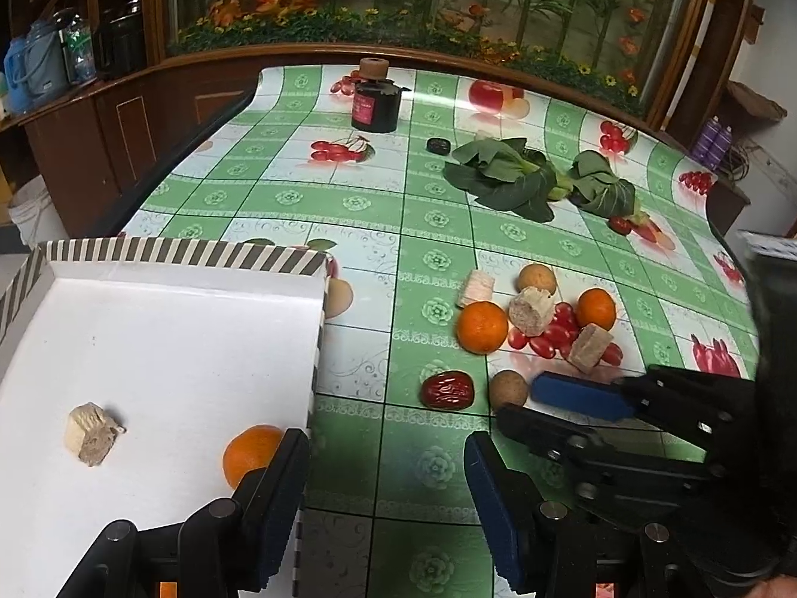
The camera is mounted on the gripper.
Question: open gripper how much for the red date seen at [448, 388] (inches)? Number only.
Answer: 1.1

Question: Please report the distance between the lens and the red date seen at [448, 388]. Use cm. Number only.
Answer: 18.2

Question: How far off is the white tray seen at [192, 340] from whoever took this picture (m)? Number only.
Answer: 0.191

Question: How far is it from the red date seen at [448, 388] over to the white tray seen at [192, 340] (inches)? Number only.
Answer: 5.7

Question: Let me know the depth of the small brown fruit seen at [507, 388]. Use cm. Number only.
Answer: 18.3

